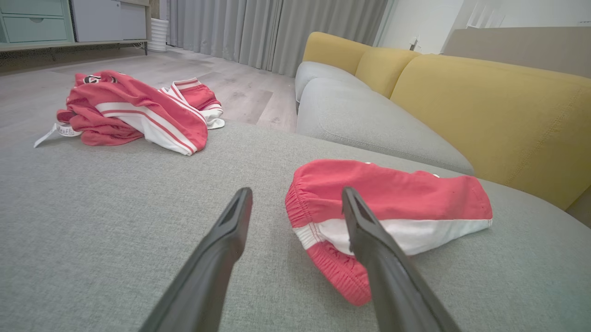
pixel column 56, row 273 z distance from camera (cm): 15
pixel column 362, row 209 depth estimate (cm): 9
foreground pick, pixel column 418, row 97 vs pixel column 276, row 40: pixel column 418, row 97
